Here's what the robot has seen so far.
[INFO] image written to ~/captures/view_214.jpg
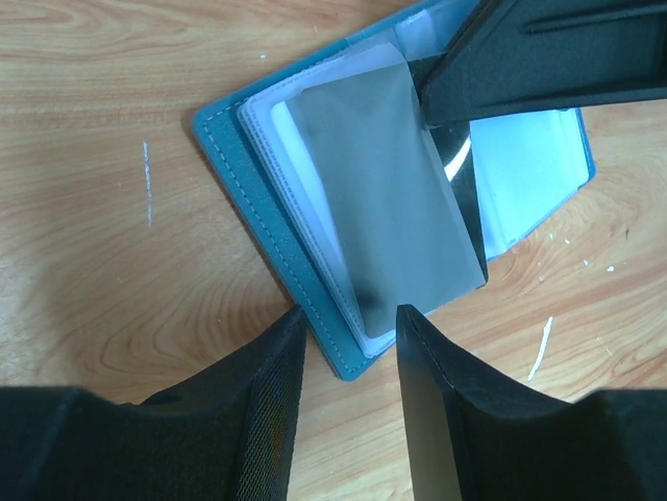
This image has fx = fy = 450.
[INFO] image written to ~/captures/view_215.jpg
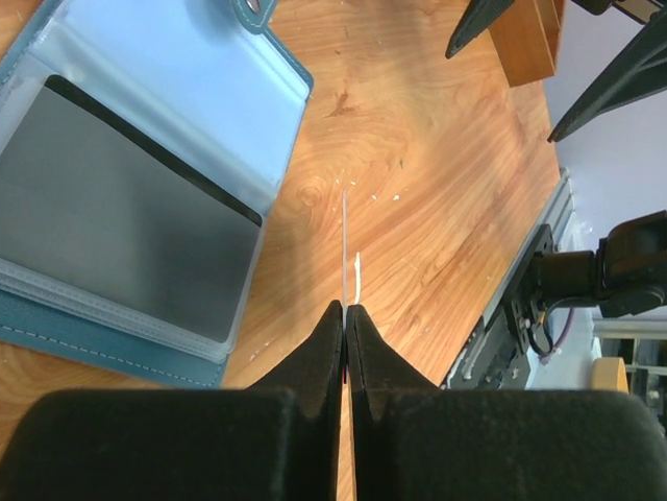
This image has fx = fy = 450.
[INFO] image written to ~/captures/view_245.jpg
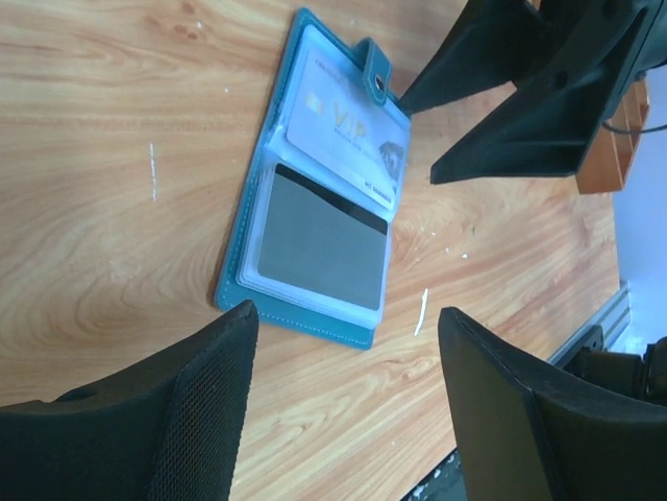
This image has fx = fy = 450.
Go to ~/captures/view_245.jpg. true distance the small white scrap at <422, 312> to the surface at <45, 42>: 24.6 centimeters.
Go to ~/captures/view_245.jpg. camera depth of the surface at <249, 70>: 21.3 centimeters.
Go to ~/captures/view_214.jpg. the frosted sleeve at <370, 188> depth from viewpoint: 14.6 centimeters.
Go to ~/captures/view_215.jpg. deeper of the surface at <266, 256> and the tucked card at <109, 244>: The surface at <266, 256>.
